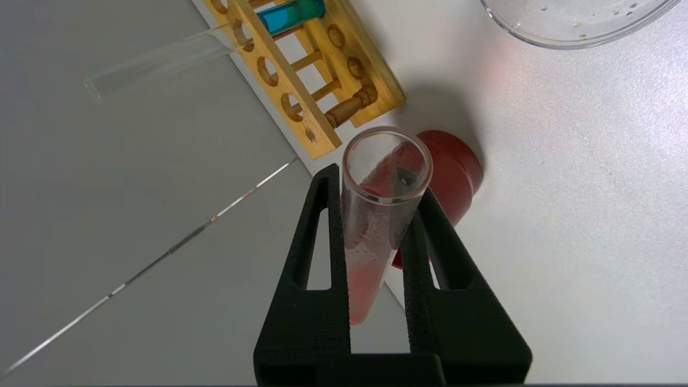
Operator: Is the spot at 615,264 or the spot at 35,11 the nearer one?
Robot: the spot at 615,264
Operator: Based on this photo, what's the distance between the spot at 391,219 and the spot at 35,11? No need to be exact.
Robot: ~45 cm
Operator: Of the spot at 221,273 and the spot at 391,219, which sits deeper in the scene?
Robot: the spot at 221,273
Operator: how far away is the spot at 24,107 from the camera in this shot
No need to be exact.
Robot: ~34 cm
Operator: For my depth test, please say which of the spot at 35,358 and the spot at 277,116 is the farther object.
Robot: the spot at 277,116
